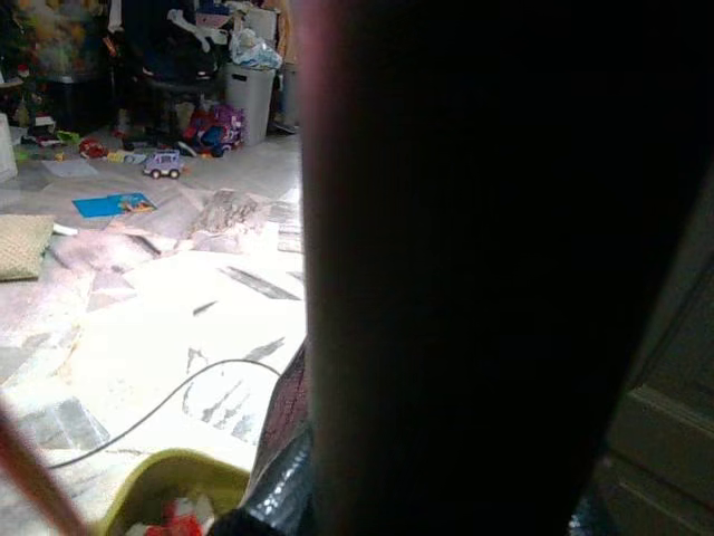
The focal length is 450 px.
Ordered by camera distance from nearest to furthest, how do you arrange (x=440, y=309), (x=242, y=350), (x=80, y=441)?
(x=440, y=309) < (x=80, y=441) < (x=242, y=350)

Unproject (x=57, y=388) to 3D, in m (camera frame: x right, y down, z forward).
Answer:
(-0.722, 0.320, 1.105)

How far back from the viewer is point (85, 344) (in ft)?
4.098

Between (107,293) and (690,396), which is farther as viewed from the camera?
(107,293)

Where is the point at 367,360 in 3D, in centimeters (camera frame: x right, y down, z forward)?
(0.2, 1.6, 7.0)

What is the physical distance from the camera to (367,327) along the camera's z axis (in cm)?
6.8

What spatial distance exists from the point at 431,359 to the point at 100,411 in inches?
48.03

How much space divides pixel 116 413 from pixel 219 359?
0.946ft

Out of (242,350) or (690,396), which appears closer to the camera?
(690,396)

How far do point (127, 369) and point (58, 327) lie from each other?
27.8cm

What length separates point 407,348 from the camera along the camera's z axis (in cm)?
6.7

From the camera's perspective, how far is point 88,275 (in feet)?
5.040

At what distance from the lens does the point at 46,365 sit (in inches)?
45.83

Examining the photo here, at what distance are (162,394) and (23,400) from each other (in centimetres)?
29.9

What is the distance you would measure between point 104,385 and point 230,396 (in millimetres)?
311

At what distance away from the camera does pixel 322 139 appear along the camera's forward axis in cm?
6.1

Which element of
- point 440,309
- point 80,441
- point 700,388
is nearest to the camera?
point 440,309

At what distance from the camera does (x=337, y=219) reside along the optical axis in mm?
64

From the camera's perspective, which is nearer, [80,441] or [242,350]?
[80,441]

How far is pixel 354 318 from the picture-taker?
69 mm

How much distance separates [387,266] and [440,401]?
0.076ft

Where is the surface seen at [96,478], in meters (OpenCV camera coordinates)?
(-0.524, 0.452, 0.923)

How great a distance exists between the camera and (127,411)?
3.534 ft
